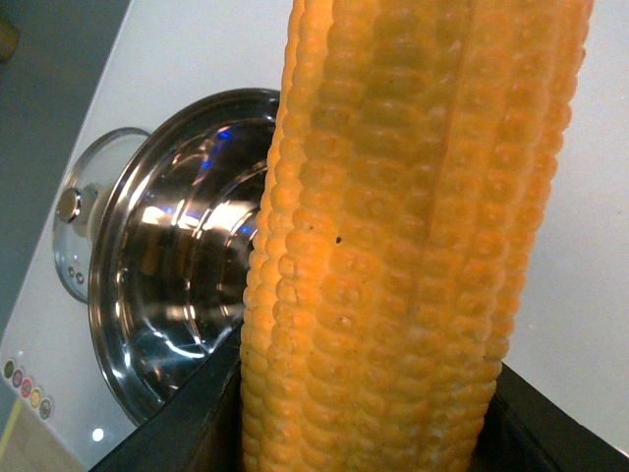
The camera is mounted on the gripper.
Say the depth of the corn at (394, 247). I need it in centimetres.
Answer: I'd say 5.9 cm.
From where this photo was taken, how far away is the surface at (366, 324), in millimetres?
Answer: Approximately 61 mm.
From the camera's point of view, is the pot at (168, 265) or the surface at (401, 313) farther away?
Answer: The pot at (168, 265) is further.
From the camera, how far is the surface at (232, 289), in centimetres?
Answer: 37.4 cm.
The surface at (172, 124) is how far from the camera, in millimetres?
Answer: That's 305 mm.
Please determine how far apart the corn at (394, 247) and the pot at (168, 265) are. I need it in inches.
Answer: That's roughly 12.9 in.
